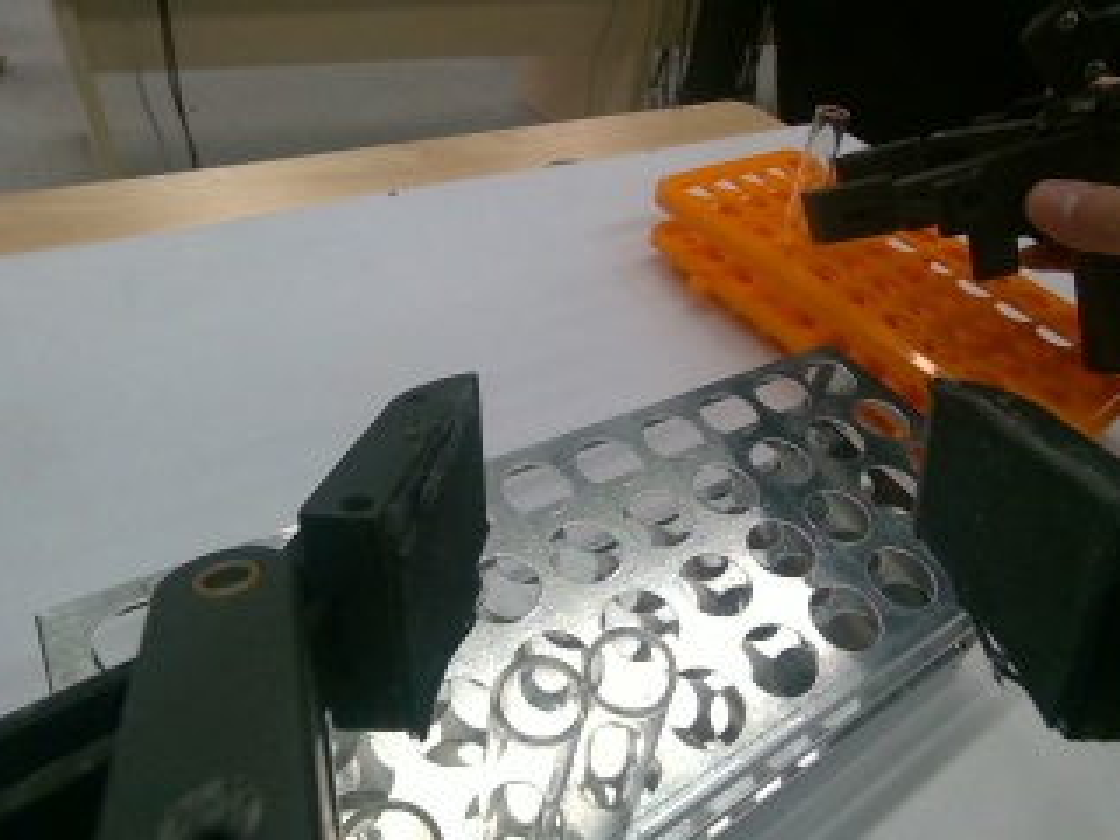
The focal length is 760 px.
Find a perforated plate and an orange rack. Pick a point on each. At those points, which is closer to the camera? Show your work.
Perforated plate: at (701, 523), depth ≈ 20.2 cm
Orange rack: at (880, 295), depth ≈ 35.9 cm
Depths: 20.2 < 35.9
Answer: perforated plate
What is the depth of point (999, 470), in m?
0.085
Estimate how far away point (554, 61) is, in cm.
204.1
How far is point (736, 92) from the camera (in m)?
1.547
